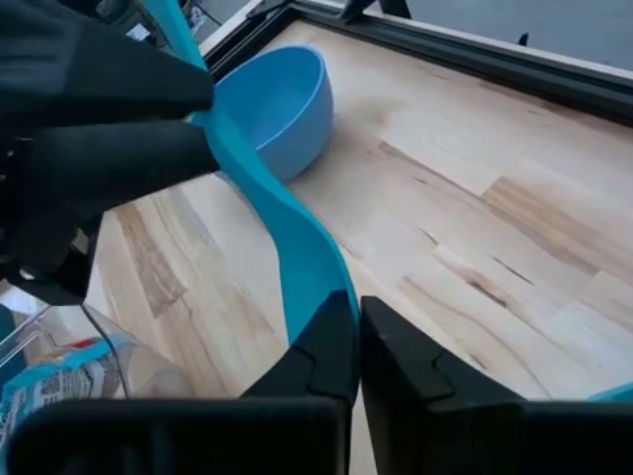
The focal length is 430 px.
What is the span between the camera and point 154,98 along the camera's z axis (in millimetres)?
111

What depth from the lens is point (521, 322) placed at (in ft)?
0.80

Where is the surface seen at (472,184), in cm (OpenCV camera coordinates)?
(11.5, -3.9, 31.4)

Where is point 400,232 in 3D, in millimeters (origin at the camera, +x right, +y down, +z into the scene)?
(62, -3, 320)

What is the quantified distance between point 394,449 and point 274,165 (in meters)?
0.31

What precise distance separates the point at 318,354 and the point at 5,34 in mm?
115

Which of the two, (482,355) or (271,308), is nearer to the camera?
(482,355)

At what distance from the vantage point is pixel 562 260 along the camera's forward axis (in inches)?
9.98

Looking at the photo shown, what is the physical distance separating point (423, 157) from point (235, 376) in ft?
0.74

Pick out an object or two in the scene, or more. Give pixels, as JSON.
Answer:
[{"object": "teal handle", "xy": [319, 293]}]

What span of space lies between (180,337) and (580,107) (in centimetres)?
35.8

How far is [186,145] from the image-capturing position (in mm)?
140

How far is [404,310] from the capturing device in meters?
0.28

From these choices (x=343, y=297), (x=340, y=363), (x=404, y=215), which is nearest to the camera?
(x=340, y=363)

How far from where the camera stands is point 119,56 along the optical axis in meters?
0.11

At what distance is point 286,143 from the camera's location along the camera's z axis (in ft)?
1.13

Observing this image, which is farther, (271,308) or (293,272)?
(271,308)

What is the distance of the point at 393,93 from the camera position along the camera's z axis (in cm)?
41.4
